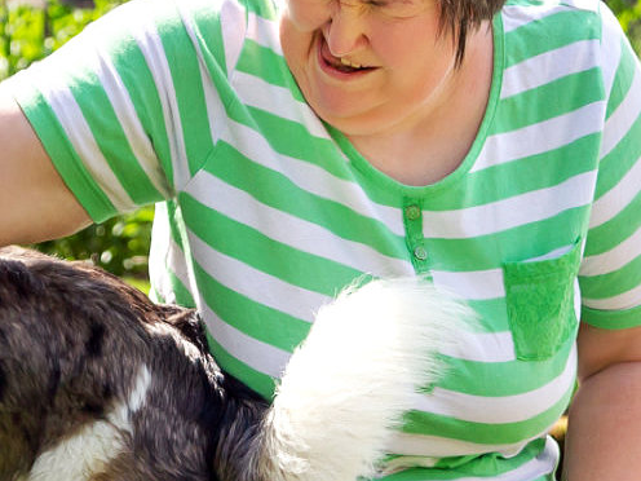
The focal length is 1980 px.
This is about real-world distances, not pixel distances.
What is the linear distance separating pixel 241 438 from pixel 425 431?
20cm

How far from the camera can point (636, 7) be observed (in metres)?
6.19

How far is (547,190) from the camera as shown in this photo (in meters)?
2.05

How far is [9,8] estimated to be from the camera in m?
5.57

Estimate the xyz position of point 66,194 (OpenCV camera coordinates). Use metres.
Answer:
(-0.24, -0.04, 2.00)

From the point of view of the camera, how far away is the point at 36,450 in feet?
6.51

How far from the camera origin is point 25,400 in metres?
1.99

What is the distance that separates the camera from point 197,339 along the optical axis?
206 centimetres

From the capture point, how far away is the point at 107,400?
1965 millimetres

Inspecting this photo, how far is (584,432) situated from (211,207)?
0.50 meters

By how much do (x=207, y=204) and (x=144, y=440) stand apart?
0.24 metres

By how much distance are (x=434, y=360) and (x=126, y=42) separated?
1.44 ft

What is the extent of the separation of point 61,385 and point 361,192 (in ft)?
1.13

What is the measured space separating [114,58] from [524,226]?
0.44m

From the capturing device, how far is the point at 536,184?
205cm

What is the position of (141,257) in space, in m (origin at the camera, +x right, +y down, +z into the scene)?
(-0.44, 0.04, 5.06)

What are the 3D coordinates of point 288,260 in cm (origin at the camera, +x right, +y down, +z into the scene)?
(-3, 2, 200)

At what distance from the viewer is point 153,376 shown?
1.98 meters
